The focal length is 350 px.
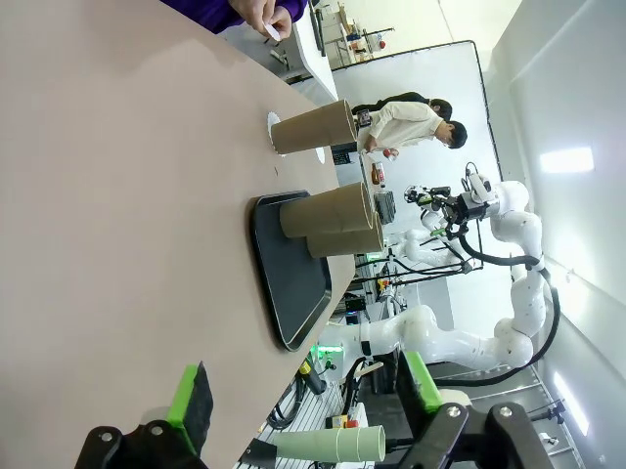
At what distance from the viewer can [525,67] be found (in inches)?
117.31

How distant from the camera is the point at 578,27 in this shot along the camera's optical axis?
189.9 cm

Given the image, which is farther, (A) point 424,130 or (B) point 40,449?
(A) point 424,130

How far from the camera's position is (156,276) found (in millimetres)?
316

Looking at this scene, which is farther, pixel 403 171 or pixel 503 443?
pixel 403 171

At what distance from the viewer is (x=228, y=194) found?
487 mm

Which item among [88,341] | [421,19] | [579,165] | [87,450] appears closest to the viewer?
[87,450]

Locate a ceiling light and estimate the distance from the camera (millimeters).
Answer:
[567, 159], 2600 millimeters

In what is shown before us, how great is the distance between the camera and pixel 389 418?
9.945 ft

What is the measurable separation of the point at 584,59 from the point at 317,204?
2.998 metres

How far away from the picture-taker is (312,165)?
994 mm

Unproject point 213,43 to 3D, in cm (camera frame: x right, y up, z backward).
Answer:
(-15.6, 32.8, -51.3)

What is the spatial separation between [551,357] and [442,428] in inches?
163.03

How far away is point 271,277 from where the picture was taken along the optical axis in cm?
55.8

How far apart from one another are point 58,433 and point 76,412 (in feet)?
0.077

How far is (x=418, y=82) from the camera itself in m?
3.241

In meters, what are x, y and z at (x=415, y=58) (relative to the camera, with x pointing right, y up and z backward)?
(1.098, 1.869, -3.184)

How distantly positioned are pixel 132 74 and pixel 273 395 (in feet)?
1.501
